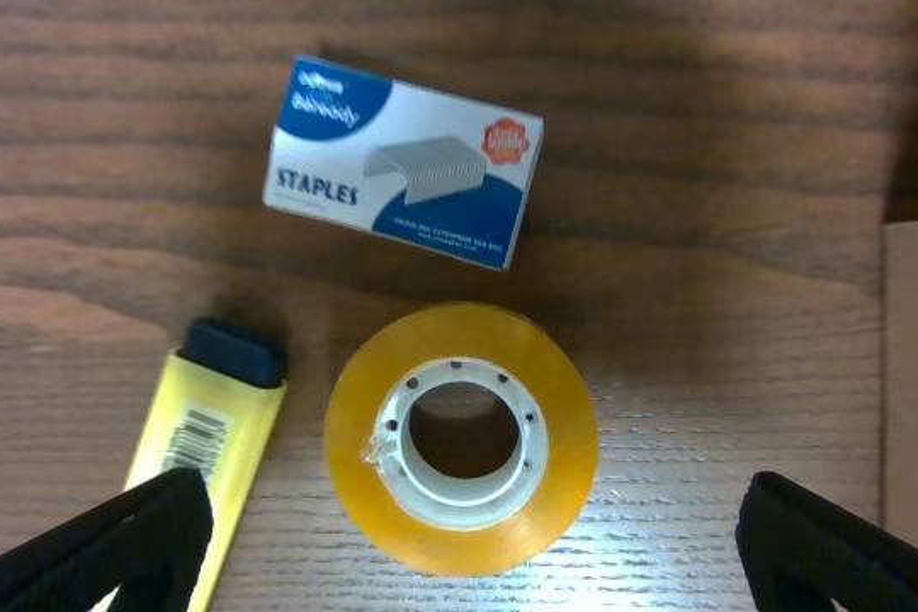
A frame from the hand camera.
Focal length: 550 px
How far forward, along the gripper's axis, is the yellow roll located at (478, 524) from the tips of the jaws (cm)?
1.0
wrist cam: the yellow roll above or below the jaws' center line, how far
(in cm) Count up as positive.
-1.6
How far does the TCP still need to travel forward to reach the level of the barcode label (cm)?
2.1
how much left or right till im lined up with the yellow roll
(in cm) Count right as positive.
0.3
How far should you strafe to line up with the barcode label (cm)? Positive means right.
-5.6
